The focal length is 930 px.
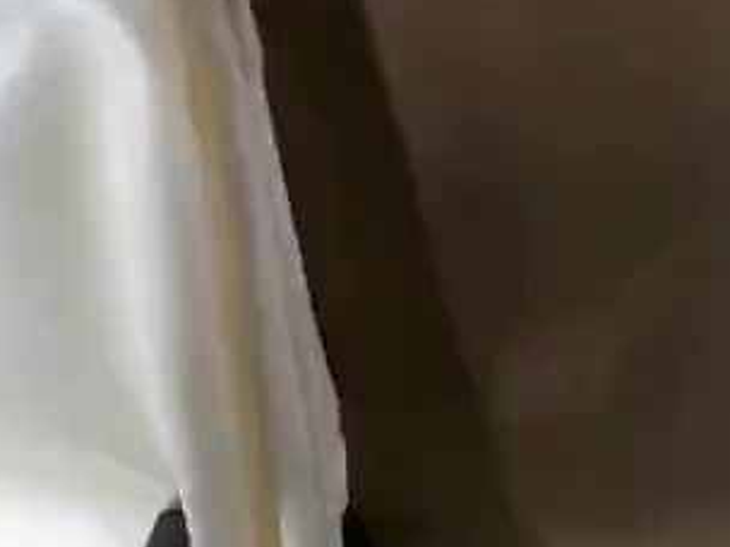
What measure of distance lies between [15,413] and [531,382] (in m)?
0.077

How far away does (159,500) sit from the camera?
141mm

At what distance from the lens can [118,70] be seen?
0.107m

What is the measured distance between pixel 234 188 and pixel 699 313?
61 mm

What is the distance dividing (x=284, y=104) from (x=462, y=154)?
0.023 meters

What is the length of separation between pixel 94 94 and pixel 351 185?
0.034m

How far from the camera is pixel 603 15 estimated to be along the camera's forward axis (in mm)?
104

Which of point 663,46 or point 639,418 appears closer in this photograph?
point 663,46

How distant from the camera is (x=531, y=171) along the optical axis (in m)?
0.115

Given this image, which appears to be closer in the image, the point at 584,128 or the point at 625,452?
the point at 584,128

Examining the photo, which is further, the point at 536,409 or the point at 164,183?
the point at 536,409

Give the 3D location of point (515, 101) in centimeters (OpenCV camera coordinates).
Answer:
(1.8, -2.1, 11.1)

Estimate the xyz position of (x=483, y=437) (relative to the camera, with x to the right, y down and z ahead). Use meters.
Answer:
(0.017, 0.024, 0.137)

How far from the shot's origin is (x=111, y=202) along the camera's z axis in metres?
0.117

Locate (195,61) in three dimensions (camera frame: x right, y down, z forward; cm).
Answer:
(-1.9, -2.4, 10.3)

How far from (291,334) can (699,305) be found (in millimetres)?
52

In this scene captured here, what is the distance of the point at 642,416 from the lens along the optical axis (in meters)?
0.130

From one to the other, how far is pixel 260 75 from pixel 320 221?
0.074 feet

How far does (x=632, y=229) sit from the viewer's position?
0.382ft

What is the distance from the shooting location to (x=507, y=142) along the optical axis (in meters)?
0.114

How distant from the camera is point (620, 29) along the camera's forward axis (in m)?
0.104
